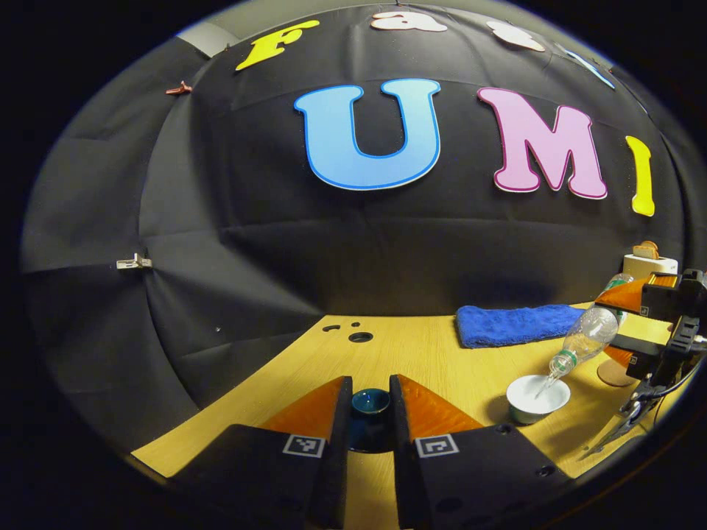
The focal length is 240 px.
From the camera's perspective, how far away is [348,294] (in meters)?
0.597

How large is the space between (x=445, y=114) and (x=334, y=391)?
0.557 meters

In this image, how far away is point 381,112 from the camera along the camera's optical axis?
0.396 m

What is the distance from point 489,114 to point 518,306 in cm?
52.4

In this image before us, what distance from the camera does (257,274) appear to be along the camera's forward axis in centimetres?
59.2

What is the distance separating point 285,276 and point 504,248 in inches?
21.12

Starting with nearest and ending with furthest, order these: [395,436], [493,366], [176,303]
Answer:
[395,436]
[493,366]
[176,303]

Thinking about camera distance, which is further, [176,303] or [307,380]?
[176,303]

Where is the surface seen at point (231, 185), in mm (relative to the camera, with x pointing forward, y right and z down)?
(506, -312, -230)

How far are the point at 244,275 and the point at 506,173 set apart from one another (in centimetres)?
69.1

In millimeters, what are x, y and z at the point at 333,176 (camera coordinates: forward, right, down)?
(445, -41, -206)

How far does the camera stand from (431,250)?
0.480m

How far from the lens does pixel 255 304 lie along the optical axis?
1.975ft

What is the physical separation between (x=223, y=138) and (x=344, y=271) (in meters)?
0.530

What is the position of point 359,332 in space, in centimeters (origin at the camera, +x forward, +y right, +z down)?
(54.1, 1.4, 18.4)

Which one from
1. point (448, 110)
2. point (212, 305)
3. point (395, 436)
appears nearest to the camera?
point (395, 436)

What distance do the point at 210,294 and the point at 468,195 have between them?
660 millimetres

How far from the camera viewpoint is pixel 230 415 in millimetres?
212

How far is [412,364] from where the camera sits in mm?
367

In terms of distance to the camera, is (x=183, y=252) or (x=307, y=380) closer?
(x=307, y=380)

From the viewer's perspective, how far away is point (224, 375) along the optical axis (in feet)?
1.658

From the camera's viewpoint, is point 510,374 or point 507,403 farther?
point 510,374

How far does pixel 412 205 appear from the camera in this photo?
1.483ft
